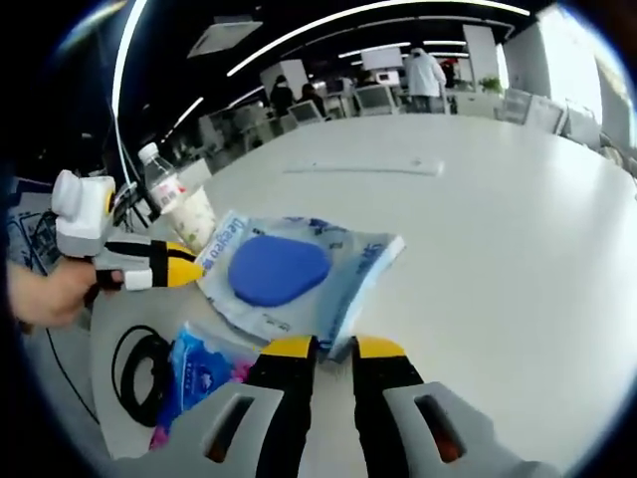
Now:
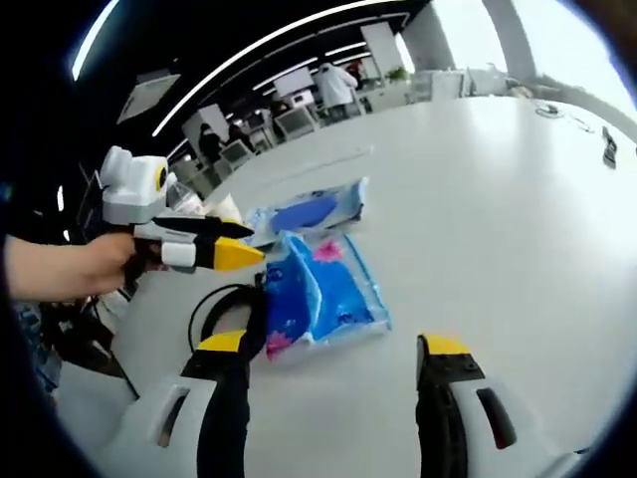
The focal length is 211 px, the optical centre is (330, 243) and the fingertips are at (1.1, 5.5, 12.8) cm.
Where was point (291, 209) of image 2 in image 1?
[268, 241]
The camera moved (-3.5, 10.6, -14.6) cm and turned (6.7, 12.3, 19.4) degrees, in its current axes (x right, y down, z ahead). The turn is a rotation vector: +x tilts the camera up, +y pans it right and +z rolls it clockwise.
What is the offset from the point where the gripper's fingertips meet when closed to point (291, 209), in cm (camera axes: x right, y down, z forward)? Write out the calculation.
Same point in image 1: (268, 241)
Lens distortion: small
Without the rotation = (268, 241) rotated by (-6.7, -12.3, -19.4) degrees = (222, 297)
Shift in y = 297 - 209 = 88 px
Pixels from centre = 297 - 243 = 54 px
Depth = (focal length · move down - pixels from centre · move ahead) / shift = (211 · 10.6 - 54 · (-14.6)) / 88 = (2236.6 - (-788.4)) / 88 = 3025 / 88 = 34.4 cm
Right of the camera ≈ -6.6 cm
Down from the camera ≈ -5.6 cm
Offset = (right, down, depth) - fingertips = (-6.6, -5.6, 34.4) - (1.1, 5.5, 12.8) = (-7.7, -11.1, 21.6) cm
Between the fingers? no
